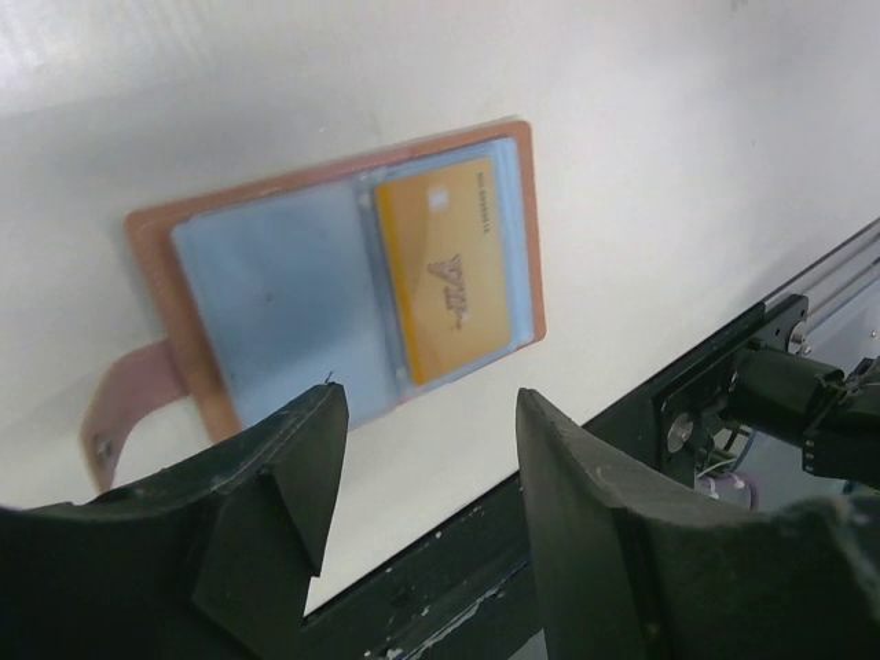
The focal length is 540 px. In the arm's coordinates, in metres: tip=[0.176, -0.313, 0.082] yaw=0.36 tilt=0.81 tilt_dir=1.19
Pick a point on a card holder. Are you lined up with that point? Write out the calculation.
Card holder: at (380, 274)
Spot straight below the gripper: (334, 333)
Offset right in the image ≈ 0.020 m
Offset up in the image ≈ 0.019 m
Image right, in the arm's axes = (cos(yaw), sin(yaw)) = (cos(0.36), sin(0.36)) = (0.936, 0.352)
Image up, in the arm's axes = (-sin(yaw), cos(yaw)) = (-0.352, 0.936)
Move = offset right * image right + offset up * image up = 0.020 * (0.936, 0.352) + 0.019 * (-0.352, 0.936) = (0.012, 0.025) m
Target = tip + move = (0.176, -0.313) + (0.012, 0.025) = (0.188, -0.288) m
Distance to move = sqrt(0.012^2 + 0.025^2) = 0.028 m
Lined up (within 0.02 m)? 0.028 >= 0.02, so no
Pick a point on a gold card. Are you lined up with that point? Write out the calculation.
Gold card: at (437, 216)
Spot straight below the gripper: (334, 333)
Offset right in the image ≈ 0.046 m
Offset up in the image ≈ 0.039 m
Image right, in the arm's axes = (cos(yaw), sin(yaw)) = (cos(0.36), sin(0.36)) = (0.936, 0.352)
Image up, in the arm's axes = (-sin(yaw), cos(yaw)) = (-0.352, 0.936)
Move = offset right * image right + offset up * image up = 0.046 * (0.936, 0.352) + 0.039 * (-0.352, 0.936) = (0.029, 0.053) m
Target = tip + move = (0.176, -0.313) + (0.029, 0.053) = (0.205, -0.260) m
Distance to move = sqrt(0.029^2 + 0.053^2) = 0.060 m
Lined up (within 0.02 m)? 0.060 >= 0.02, so no
